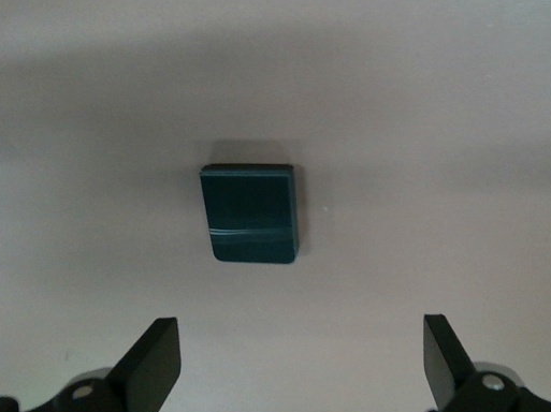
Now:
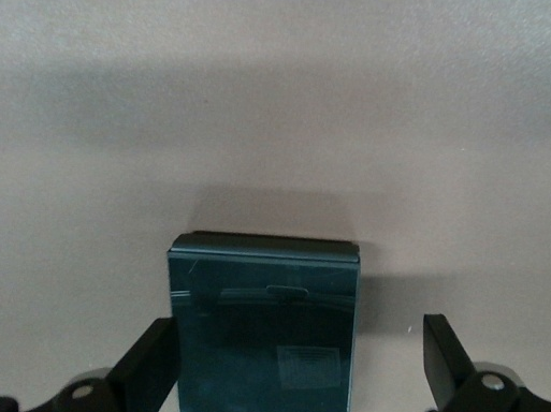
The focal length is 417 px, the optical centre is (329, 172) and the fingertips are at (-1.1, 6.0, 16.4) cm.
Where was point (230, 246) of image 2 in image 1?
[244, 170]
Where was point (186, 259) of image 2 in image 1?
[214, 176]
